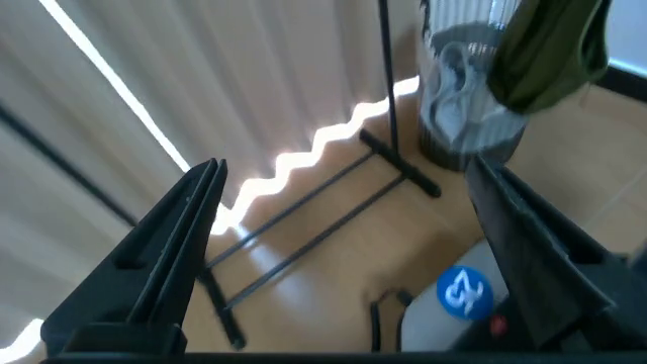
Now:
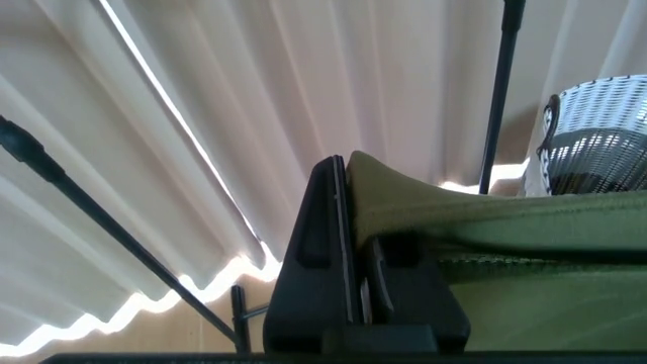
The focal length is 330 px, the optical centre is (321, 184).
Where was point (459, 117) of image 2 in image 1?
[357, 35]
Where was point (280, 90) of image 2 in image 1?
[191, 19]
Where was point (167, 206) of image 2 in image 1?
[98, 167]
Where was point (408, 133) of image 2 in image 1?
[318, 56]
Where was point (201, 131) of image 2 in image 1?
[119, 72]
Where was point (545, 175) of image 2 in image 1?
[431, 50]
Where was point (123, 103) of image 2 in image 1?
[22, 46]
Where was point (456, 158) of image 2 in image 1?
[363, 77]
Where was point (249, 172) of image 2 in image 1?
[177, 114]
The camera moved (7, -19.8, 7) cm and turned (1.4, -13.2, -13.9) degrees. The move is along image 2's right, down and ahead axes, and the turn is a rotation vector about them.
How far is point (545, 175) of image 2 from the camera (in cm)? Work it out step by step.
Match in image 1: (431, 50)
Lens distortion: small
Without the rotation = (431, 50) rotated by (-1.4, 13.2, 13.9) degrees = (555, 87)
Shift in y = 87 - 175 = -88 px
Pixels from centre = 87 - 184 = -97 px
Depth = (focal length * move down - pixels from centre * move ahead) / shift = (330 * (-19.8) - (-97) * 7) / (-88) = (-6534 - (-679)) / (-88) = -5855 / (-88) = 66.5 cm
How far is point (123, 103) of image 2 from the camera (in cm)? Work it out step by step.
Match in image 1: (22, 46)
Lens distortion: small
Without the rotation = (22, 46) rotated by (-1.4, 13.2, 13.9) degrees = (172, 25)
Shift in y = 25 - 103 = -78 px
Pixels from centre = 25 - 184 = -159 px
Depth = (focal length * move down - pixels from centre * move ahead) / shift = (330 * (-19.8) - (-159) * 7) / (-78) = (-6534 - (-1113)) / (-78) = -5421 / (-78) = 69.5 cm
